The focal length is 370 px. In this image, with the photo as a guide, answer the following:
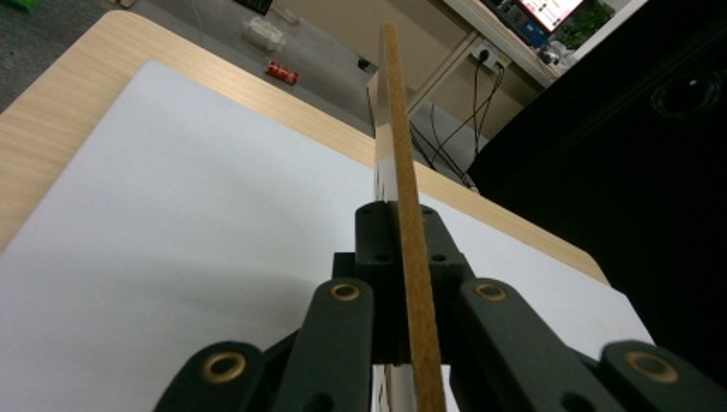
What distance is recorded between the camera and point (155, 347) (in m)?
0.16

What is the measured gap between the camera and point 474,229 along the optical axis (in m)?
0.41

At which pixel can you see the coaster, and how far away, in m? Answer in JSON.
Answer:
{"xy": [396, 129], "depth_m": 0.093}

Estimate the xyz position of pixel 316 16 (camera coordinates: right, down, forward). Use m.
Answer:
(-0.178, -0.733, 1.427)

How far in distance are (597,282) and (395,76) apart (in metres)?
0.58

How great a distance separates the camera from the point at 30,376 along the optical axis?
0.14 m

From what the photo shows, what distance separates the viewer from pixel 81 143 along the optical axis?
22.4cm

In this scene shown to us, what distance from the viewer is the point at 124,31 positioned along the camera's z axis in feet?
1.01

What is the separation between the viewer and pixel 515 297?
67 millimetres

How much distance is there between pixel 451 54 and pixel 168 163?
5.084 feet

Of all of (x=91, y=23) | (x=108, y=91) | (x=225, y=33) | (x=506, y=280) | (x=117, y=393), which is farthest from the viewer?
(x=225, y=33)

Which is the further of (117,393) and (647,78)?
(647,78)

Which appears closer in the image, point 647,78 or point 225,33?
point 647,78

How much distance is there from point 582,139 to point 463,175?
889 mm

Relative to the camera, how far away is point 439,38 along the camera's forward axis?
151.2 centimetres

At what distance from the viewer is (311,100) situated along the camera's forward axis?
1.76 m

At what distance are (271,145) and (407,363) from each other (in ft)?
0.83

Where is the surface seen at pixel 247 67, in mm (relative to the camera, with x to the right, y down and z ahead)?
(-495, -600, 1601)
